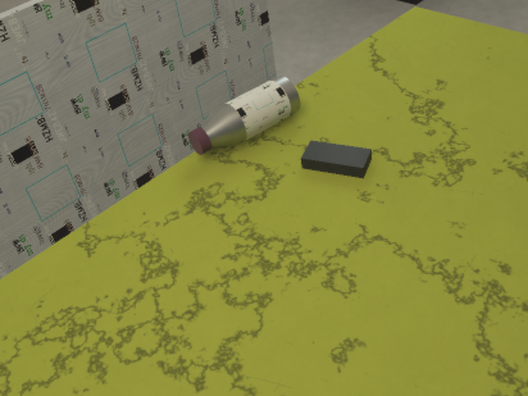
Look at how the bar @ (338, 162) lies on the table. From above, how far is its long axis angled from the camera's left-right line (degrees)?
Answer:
23
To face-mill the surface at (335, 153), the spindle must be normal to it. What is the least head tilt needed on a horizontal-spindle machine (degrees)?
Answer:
90
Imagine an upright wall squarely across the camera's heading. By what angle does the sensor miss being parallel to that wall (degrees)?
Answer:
42
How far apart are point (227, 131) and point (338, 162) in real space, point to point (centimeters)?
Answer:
13
